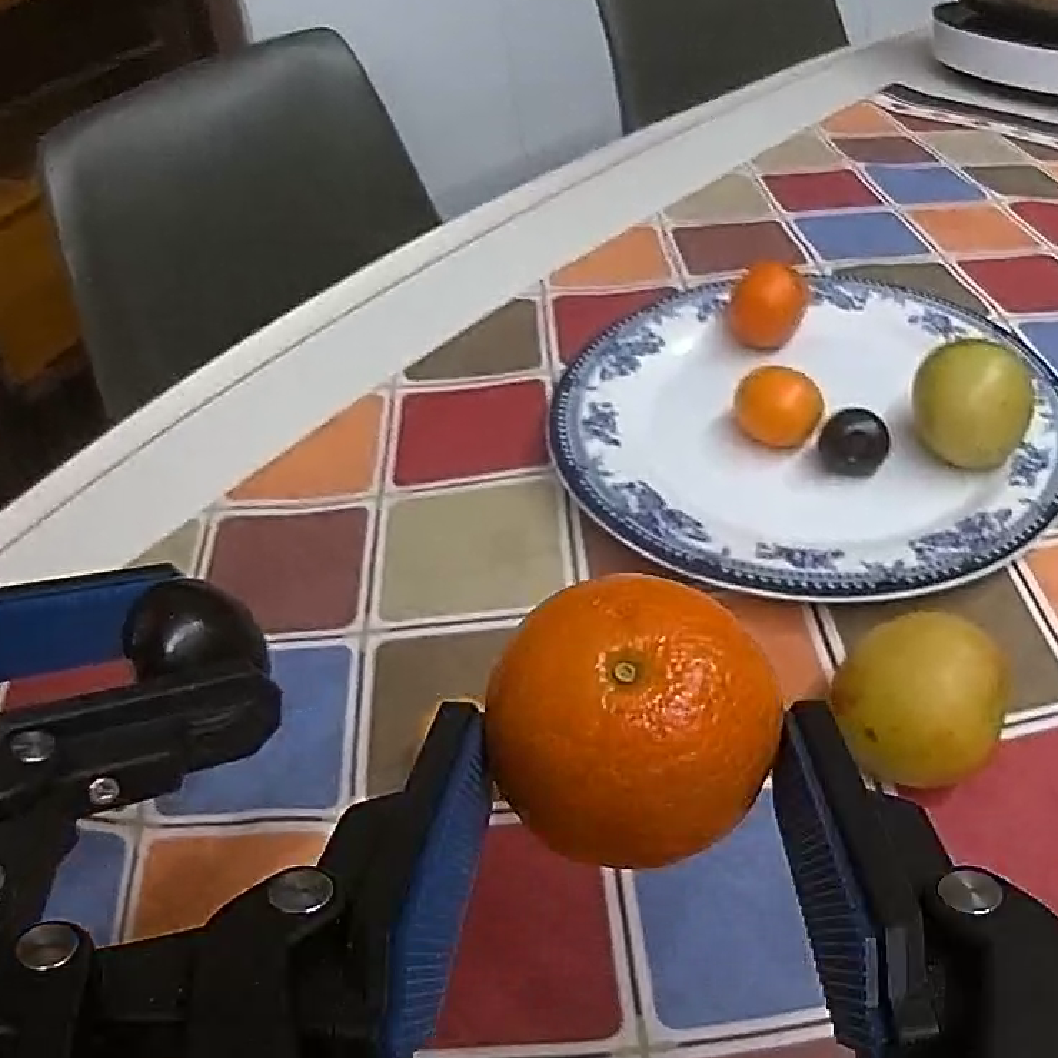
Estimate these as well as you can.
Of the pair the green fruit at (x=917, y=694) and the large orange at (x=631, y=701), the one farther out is the green fruit.
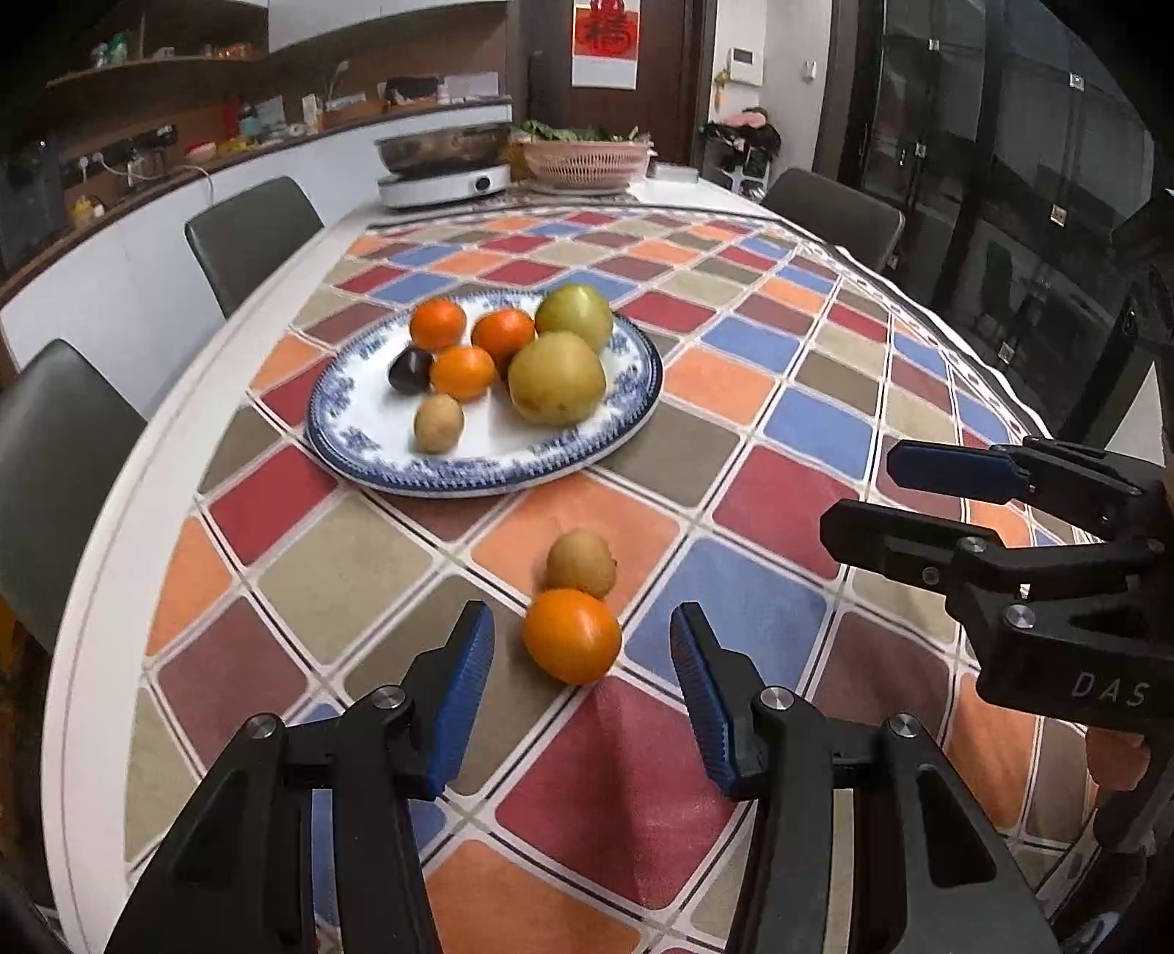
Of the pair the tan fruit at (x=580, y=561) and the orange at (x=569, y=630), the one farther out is the tan fruit.
